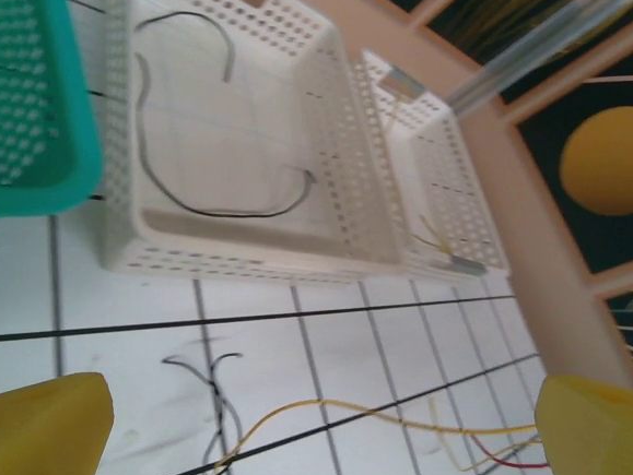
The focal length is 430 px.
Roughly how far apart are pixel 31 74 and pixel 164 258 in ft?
0.422

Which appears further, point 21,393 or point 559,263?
point 559,263

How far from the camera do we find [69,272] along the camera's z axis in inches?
11.18

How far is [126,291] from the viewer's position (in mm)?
304

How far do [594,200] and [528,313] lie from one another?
8.86 inches

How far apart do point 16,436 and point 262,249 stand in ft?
0.751

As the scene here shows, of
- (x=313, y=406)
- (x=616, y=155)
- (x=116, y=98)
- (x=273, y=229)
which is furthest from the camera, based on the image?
(x=616, y=155)

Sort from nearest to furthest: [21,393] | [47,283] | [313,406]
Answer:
1. [21,393]
2. [47,283]
3. [313,406]

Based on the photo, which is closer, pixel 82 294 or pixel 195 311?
pixel 82 294

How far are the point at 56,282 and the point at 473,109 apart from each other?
2.704 ft

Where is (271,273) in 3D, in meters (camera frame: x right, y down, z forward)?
(-0.037, 0.029, 0.353)

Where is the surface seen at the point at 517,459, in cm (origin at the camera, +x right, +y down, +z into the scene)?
(25.3, 27.9, 53.7)

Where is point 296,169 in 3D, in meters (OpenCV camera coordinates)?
(-0.022, -0.076, 0.485)

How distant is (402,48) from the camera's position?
71.5 cm

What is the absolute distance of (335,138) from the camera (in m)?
0.496

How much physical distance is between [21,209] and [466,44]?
759 millimetres

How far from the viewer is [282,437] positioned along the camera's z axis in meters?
0.336

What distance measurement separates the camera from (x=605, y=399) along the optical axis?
0.255 feet

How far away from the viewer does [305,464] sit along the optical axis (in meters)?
0.338

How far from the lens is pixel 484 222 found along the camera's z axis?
0.610 m

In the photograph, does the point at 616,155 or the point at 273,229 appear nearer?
the point at 273,229

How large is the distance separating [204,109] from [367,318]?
0.273 meters

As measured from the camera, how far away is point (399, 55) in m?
0.727
